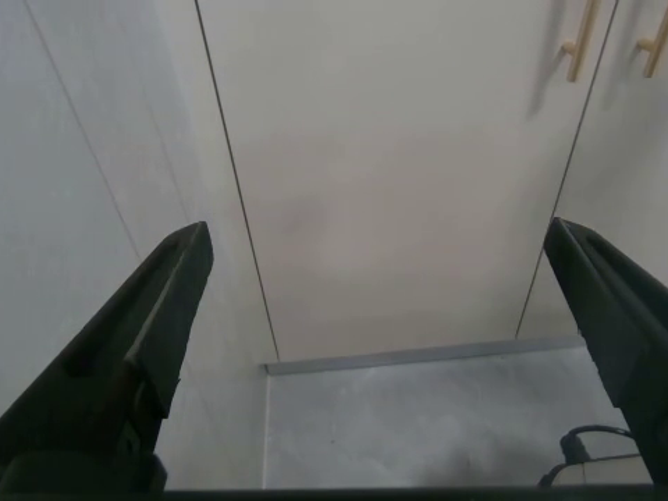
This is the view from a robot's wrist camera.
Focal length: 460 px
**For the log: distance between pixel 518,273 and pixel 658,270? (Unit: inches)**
9 in

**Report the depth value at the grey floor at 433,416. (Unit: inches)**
30 in

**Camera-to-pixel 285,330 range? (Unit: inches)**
27 in

